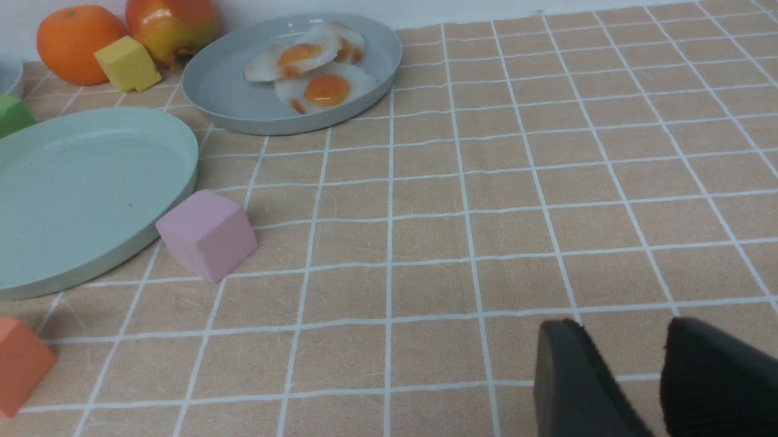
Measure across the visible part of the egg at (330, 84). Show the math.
Physical size ≈ 7.3 cm
Edge pixels: (282, 101), (366, 73)
Size in the image = √((366 - 282)² + (101 - 73)²) = 89 px
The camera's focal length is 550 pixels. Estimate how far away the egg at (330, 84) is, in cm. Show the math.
Distance from the camera = focal length · physical size / size in the image = 550 · 7.3 / 89 = 45.1 cm
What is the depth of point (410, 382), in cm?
26.0
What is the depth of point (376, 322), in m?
0.287
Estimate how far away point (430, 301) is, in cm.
29.4
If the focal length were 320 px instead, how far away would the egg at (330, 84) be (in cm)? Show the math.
Distance from the camera = focal length · physical size / size in the image = 320 · 7.3 / 89 = 26.2 cm
